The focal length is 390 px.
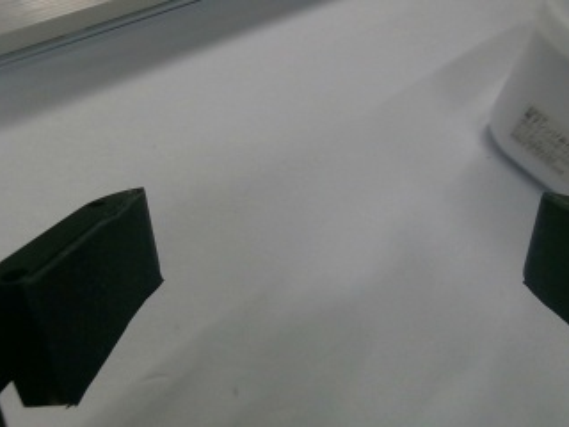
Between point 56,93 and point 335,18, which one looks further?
point 335,18

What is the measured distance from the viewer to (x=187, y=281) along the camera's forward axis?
0.459 feet

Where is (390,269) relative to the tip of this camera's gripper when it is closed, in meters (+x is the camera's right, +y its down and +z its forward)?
(0.021, 0.019, 0.032)

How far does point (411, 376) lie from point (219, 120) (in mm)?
137

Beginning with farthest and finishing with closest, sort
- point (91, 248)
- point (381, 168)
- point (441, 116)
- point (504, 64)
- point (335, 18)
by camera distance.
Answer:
point (335, 18), point (504, 64), point (441, 116), point (381, 168), point (91, 248)

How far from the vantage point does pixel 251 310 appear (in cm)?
13.4

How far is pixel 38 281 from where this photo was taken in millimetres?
61

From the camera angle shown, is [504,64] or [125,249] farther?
[504,64]

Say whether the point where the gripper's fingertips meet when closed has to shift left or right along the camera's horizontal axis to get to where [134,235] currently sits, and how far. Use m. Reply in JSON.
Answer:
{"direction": "left", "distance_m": 0.051}

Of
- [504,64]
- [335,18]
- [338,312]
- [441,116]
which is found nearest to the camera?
[338,312]

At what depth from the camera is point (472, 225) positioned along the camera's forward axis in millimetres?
154

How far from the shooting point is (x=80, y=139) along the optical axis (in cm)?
17.8

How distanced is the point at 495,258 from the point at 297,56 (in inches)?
5.80

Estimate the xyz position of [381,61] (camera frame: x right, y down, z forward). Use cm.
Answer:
(5.5, -8.6, 21.5)

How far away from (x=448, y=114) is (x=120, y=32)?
0.185 meters

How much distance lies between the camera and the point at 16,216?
155mm

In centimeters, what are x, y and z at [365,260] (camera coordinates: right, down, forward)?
(3.1, 1.8, 14.5)

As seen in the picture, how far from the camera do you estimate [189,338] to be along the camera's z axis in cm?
12.9

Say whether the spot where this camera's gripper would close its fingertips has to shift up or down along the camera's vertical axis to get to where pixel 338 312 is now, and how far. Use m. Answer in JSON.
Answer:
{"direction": "down", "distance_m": 0.032}

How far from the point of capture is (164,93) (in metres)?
0.196

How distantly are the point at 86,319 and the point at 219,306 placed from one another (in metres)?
0.067

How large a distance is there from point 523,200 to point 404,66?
0.100 meters

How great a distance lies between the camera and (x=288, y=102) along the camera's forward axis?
0.194 meters

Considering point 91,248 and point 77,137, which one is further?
point 77,137

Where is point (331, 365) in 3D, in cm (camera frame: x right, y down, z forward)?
(1.5, 4.9, 12.4)

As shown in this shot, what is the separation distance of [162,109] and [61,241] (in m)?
0.133

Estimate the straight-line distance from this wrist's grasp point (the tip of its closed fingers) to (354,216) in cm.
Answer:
4.7
